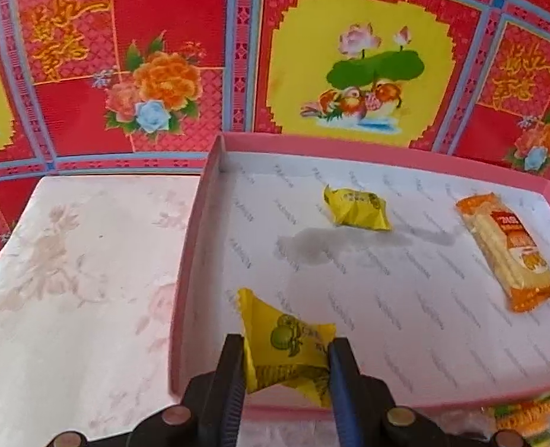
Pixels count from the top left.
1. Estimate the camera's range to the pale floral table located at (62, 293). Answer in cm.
About 17.5 centimeters.
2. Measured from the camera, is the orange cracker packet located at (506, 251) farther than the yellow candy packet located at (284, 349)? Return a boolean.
True
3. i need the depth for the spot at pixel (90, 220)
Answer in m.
Looks like 0.213 meters.
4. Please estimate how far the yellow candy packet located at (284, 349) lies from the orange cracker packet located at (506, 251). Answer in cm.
Around 17.2 centimeters, point to point.
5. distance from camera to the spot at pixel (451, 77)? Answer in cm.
It's 20.1 centimeters away.
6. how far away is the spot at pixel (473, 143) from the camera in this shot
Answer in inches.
The spot at pixel (473, 143) sits about 9.4 inches away.
